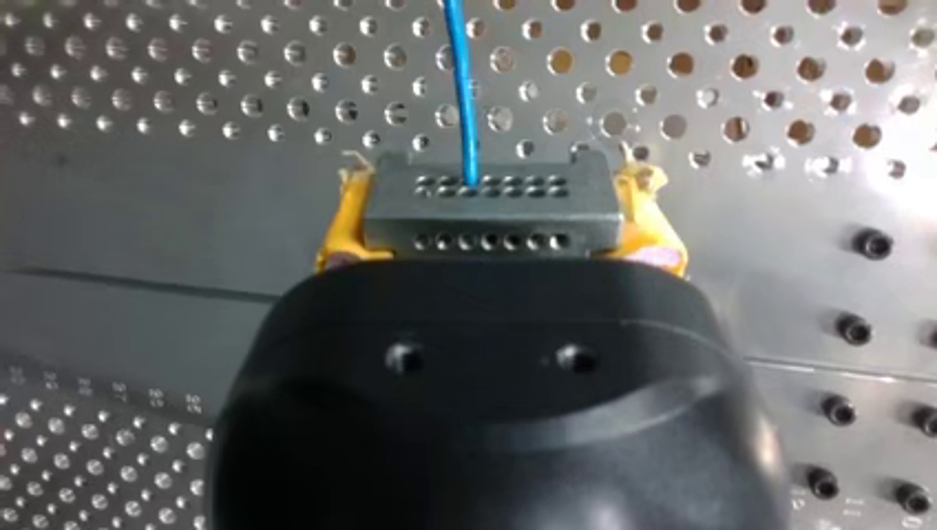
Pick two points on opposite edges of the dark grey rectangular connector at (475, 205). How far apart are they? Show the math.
True span ≈ 4.7 cm
Edge pixels: (367, 206), (619, 204)
Apparent span = √((619 − 367)² + (206 − 204)²) = 252 px
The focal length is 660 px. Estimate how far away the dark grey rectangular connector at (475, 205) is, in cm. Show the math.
Depth = focal length × true span ÷ apparent span = 660 × 4.7 ÷ 252 = 12.3 cm
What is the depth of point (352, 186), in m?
0.138
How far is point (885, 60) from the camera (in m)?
0.208
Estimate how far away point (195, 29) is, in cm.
26.0
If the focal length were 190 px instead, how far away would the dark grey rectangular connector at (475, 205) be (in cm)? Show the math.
Depth = focal length × true span ÷ apparent span = 190 × 4.7 ÷ 252 = 3.5 cm
